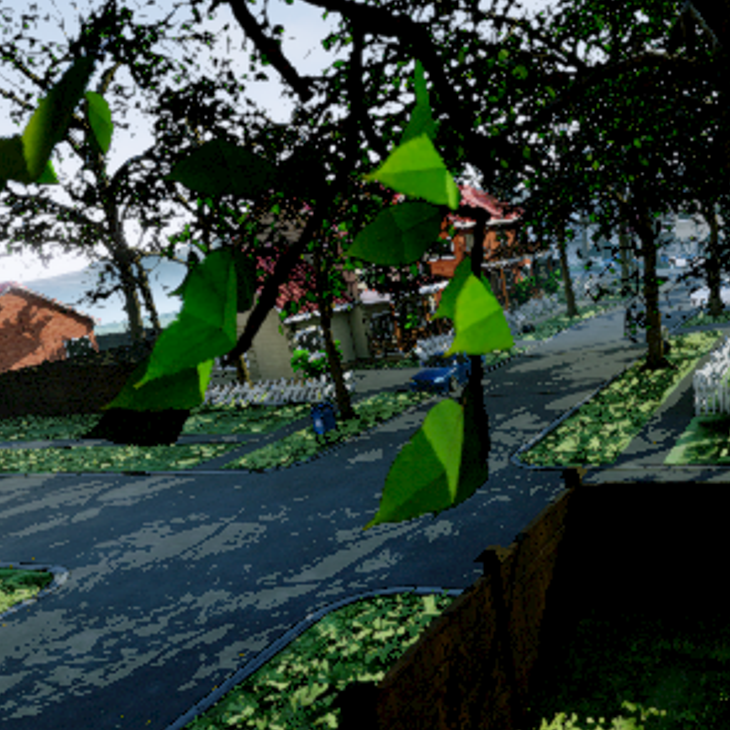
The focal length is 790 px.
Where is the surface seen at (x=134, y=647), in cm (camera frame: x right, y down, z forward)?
(-377, 481, 1371)

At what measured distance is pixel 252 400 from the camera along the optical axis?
120 ft

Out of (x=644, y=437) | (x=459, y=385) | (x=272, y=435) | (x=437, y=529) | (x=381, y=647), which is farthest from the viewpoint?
(x=459, y=385)

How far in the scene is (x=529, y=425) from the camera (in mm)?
23898

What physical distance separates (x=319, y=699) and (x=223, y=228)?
6425 millimetres

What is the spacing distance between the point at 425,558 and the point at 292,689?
4617 millimetres

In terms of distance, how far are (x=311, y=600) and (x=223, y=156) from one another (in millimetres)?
13722

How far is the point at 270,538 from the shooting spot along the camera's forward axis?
705 inches

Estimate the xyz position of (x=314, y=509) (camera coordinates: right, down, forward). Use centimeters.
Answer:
(-113, 360, 1949)

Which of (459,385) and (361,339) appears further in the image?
(361,339)

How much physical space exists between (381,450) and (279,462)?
3158 millimetres

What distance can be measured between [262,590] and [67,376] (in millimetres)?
28756

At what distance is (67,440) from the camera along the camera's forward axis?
116ft

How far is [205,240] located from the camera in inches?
1410

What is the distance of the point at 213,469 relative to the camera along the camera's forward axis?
2557 centimetres

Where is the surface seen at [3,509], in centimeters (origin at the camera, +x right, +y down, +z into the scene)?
(-1051, 450, 2550)

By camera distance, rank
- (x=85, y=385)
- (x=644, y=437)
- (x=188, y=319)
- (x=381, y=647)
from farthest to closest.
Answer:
(x=85, y=385), (x=644, y=437), (x=381, y=647), (x=188, y=319)

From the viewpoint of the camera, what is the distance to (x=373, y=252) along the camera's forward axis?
1.07 m

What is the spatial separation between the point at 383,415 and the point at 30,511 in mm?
11395

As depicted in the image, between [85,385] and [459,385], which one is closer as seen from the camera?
[459,385]

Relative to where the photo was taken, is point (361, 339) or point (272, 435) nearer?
point (272, 435)

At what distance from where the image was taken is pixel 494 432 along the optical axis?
935 inches

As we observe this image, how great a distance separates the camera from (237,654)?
496 inches
